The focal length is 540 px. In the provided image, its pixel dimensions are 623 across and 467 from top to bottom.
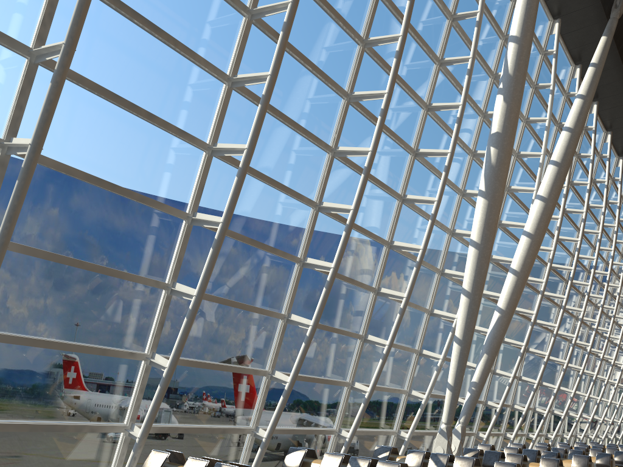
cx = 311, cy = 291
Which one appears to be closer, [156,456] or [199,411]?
[156,456]

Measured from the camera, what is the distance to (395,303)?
13.1 m

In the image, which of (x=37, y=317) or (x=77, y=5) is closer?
(x=77, y=5)

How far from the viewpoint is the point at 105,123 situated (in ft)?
23.3

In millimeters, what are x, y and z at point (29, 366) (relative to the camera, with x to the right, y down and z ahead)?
(-3644, 965, 6932)

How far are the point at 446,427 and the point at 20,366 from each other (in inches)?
374

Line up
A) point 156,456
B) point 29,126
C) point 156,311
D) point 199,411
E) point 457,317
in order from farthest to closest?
point 457,317 > point 199,411 > point 156,311 > point 156,456 > point 29,126

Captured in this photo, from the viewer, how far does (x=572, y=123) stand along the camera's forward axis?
1512cm

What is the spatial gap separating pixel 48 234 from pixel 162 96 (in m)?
2.51

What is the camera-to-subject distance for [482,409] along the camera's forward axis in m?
18.3

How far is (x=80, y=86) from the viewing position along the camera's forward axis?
267 inches

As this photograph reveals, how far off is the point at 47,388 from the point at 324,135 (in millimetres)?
6471

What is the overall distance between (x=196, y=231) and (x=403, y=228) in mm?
5937

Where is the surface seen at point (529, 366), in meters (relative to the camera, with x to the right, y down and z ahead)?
(8.68, 3.00, 21.34)

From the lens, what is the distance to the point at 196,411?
912cm

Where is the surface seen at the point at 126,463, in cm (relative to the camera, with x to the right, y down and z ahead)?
(-286, 265, 828)

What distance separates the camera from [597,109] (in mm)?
20676

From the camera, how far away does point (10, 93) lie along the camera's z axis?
6215 mm

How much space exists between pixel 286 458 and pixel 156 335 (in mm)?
3405

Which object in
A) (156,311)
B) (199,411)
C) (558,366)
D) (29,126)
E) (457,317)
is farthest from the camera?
(558,366)

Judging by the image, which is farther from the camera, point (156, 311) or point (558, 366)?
point (558, 366)

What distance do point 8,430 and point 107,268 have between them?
2393 mm

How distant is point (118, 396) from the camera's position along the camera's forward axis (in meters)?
7.98
